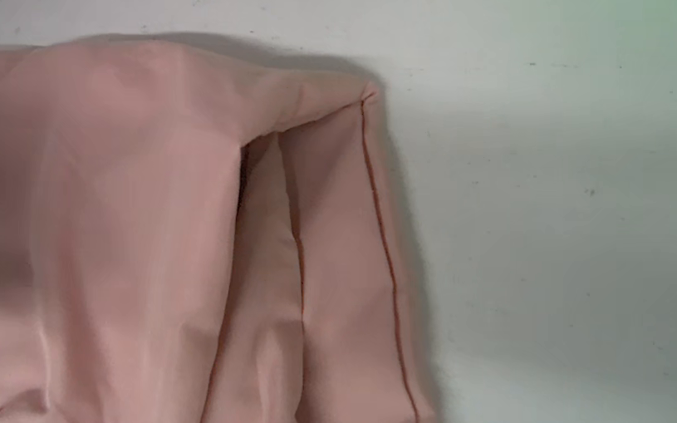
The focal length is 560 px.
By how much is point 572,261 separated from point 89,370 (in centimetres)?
20.9

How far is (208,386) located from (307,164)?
0.342 feet

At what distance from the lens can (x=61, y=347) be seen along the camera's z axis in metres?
0.235

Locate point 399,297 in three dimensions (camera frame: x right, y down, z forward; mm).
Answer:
(24, 32, 250)

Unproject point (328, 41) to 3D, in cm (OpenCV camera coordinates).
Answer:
(-0.7, -8.7, 29.7)

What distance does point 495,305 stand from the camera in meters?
0.255

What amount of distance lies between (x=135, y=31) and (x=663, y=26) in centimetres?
27.6

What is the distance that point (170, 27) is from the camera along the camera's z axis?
1.022 feet

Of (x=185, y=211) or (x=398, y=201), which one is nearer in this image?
(x=185, y=211)

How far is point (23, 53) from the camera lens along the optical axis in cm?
30.1

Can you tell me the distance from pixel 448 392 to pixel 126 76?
20.0cm

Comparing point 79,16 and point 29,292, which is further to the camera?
point 79,16

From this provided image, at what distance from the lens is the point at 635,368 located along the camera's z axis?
0.797 feet

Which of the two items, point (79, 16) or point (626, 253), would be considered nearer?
point (626, 253)

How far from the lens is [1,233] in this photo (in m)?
0.257

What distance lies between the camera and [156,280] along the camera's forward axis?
22.5 centimetres

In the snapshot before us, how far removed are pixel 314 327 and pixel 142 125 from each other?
118 millimetres

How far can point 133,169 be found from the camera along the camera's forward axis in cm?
25.1

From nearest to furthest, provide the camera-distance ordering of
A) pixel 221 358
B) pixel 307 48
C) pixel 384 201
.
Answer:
pixel 221 358 < pixel 384 201 < pixel 307 48

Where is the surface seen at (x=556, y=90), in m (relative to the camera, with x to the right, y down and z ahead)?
(0.101, -0.055, 0.275)

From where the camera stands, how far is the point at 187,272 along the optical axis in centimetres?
21.5

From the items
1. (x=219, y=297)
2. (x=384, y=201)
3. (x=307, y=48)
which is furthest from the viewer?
(x=307, y=48)

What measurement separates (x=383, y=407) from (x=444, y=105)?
13.3 centimetres
